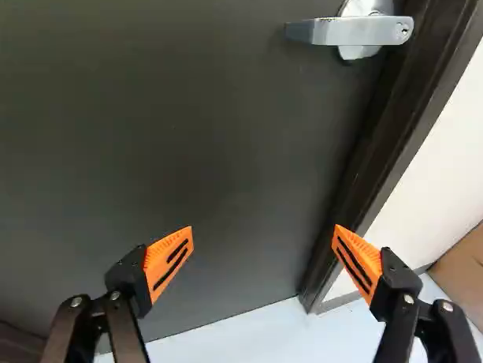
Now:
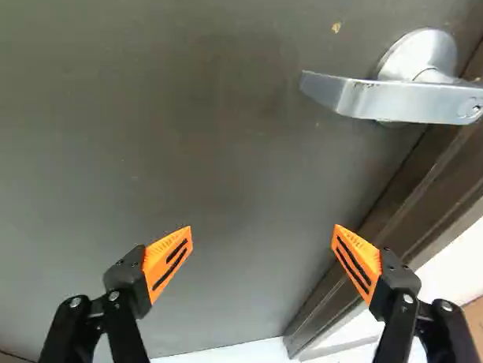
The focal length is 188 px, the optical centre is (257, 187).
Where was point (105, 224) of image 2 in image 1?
[145, 175]
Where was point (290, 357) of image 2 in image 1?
[307, 312]
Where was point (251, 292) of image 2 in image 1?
[265, 242]
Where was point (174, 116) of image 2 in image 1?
[197, 70]
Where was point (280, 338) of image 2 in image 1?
[295, 297]
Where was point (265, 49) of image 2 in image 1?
[257, 10]
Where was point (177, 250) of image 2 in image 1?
on the gripper
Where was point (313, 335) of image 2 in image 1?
[324, 279]
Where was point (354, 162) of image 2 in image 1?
[333, 100]
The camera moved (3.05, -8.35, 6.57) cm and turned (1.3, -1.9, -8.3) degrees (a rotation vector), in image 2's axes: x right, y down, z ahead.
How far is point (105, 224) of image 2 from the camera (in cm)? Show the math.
Same point in image 1: (145, 175)
Lens distortion: small
With the camera's turn undone = (145, 175) rotated by (-1.3, 1.9, 8.3) degrees = (156, 164)
Shift in y = 164 - 224 = -60 px
Pixels from centre = 164 - 187 = -23 px
Depth = (focal length * move down - pixels from centre * move ahead) / shift = (188 * (-8.35) - (-23) * 6.57) / (-60) = (-1569.8 - (-151.11)) / (-60) = -1418.69 / (-60) = 23.6 cm
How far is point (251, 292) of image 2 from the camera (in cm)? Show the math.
Same point in image 1: (265, 242)
Lens distortion: small
With the camera's turn undone = (265, 242) rotated by (-1.3, 1.9, 8.3) degrees = (263, 248)
Shift in y = 248 - 292 = -44 px
Pixels from centre = 248 - 187 = 61 px
Depth = (focal length * move down - pixels from centre * move ahead) / shift = (188 * (-8.35) - 61 * 6.57) / (-44) = (-1569.8 - 400.77) / (-44) = -1970.57 / (-44) = 44.8 cm
